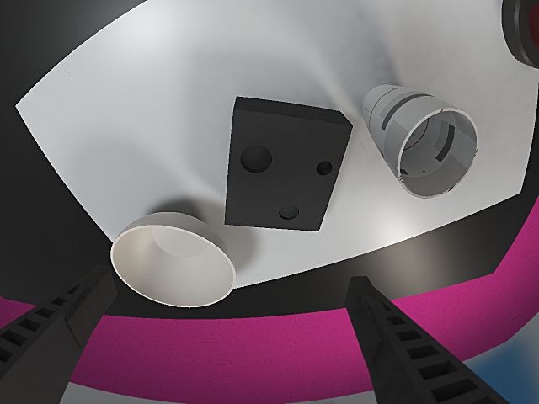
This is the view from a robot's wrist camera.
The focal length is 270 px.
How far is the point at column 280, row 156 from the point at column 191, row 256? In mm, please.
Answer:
168
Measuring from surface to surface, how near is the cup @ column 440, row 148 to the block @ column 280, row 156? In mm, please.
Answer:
12
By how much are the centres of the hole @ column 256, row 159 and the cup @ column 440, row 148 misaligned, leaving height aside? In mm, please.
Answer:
110
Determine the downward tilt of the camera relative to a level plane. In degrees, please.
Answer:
53
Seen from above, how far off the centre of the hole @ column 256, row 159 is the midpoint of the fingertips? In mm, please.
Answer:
14
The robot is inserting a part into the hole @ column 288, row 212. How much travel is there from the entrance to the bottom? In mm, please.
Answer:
3
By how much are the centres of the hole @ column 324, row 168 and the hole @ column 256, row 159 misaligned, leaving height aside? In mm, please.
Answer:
51
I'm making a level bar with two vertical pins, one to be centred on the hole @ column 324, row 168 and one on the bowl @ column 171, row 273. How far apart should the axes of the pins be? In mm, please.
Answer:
164
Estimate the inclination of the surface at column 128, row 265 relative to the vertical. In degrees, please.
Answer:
21
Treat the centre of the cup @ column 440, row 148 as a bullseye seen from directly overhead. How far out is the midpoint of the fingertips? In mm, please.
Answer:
123
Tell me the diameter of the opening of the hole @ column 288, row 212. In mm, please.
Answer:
16
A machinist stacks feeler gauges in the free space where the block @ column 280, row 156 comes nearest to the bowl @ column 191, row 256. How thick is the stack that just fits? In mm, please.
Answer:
13
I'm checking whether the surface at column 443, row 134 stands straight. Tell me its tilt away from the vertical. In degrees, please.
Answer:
5
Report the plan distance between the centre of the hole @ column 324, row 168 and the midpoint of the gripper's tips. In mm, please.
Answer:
64
